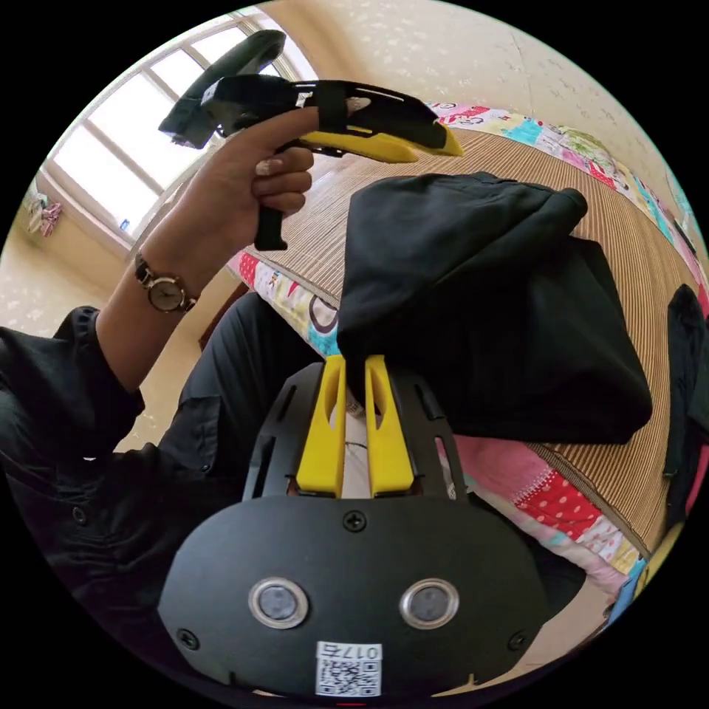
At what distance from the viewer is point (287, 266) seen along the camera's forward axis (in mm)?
339

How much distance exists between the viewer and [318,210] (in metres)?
0.40

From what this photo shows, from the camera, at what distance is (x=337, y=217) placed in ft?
1.16

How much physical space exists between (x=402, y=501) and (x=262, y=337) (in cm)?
37.3

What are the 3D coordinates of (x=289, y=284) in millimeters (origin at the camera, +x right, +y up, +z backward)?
(-108, 124, -316)

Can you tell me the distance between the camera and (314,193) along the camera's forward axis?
44.8 cm

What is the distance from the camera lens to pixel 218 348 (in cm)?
34.8

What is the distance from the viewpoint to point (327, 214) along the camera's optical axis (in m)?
0.38

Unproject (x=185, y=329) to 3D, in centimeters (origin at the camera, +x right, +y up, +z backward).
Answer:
(-145.1, 27.2, -141.1)

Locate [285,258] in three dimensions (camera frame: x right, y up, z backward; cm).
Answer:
(-13.3, 19.5, -35.3)

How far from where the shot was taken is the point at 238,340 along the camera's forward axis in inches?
13.86

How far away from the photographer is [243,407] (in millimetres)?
319

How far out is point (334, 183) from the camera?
43.4cm
